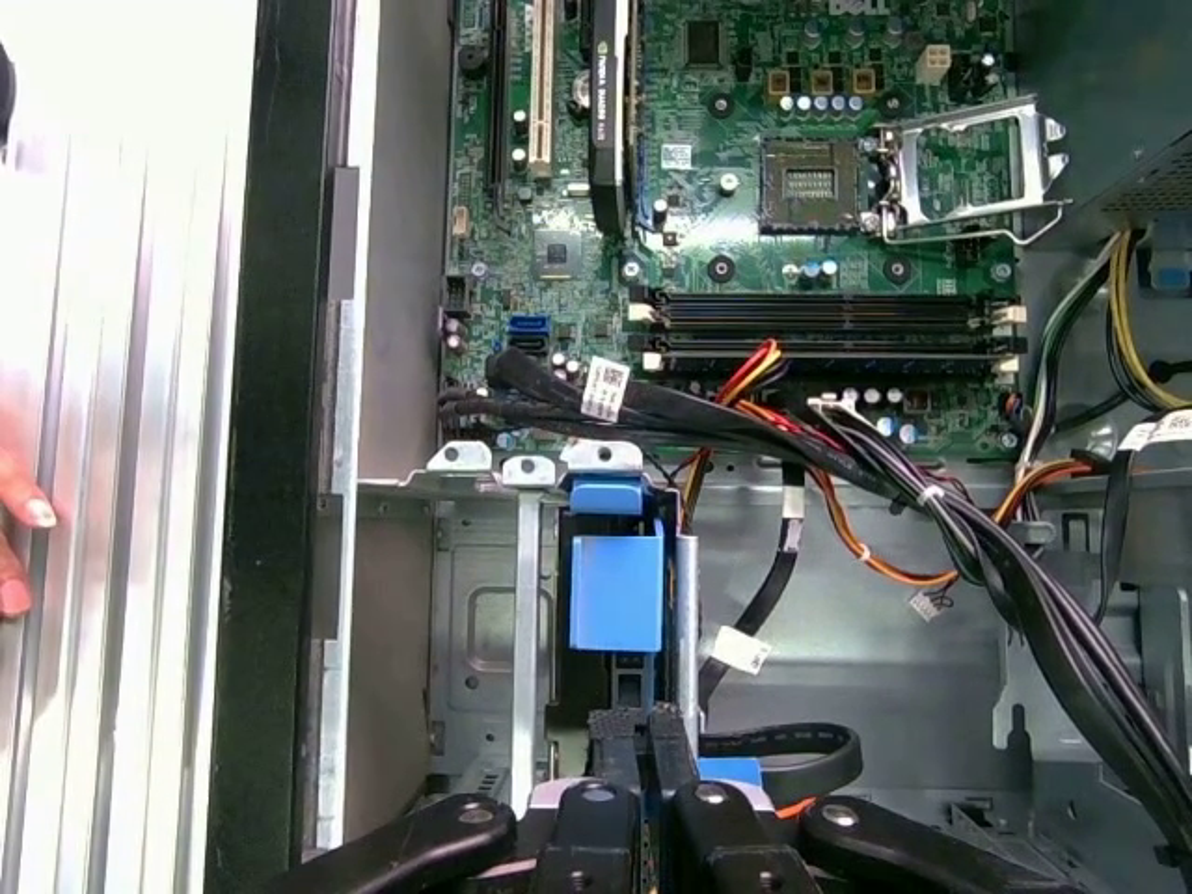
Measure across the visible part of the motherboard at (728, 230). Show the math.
True size ≈ 22.5 cm
Edges: (449, 230), (984, 230)
Apparent size = 984 - 449 = 535 px
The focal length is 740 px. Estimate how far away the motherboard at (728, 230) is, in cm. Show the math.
Distance from the camera = focal length * true size / apparent size = 740 * 22.5 / 535 = 31.1 cm
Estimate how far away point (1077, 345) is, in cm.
31.2
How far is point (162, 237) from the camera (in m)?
0.35
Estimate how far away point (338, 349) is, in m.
0.17
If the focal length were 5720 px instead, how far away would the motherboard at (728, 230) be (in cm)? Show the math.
Distance from the camera = focal length * true size / apparent size = 5720 * 22.5 / 535 = 240.6 cm
